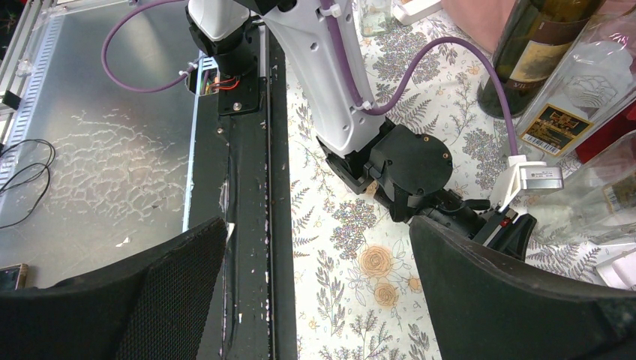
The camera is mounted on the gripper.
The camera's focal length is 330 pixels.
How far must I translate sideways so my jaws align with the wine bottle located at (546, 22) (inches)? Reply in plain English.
The left/right gap between the gripper fingers and the wine bottle located at (546, 22) measures 8.8 inches right.
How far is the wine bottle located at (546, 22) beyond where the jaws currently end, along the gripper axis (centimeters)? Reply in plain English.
The axial distance from the jaws to the wine bottle located at (546, 22) is 24.3 centimeters.
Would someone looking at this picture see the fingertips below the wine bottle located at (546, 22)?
Yes.
